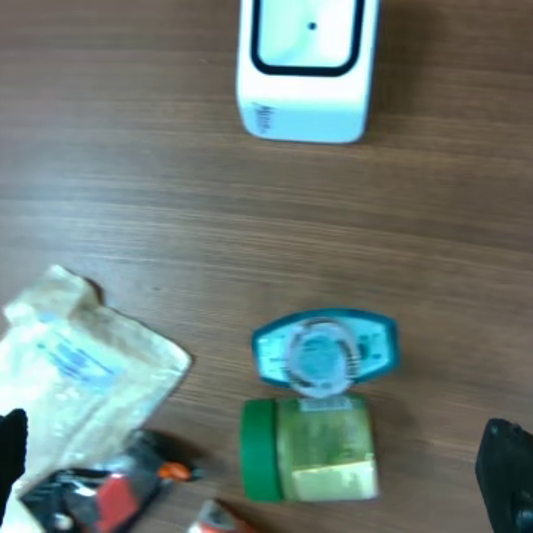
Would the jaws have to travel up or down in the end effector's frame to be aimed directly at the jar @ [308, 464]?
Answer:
down
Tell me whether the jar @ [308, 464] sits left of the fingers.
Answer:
no
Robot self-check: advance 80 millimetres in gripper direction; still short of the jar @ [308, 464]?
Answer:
yes
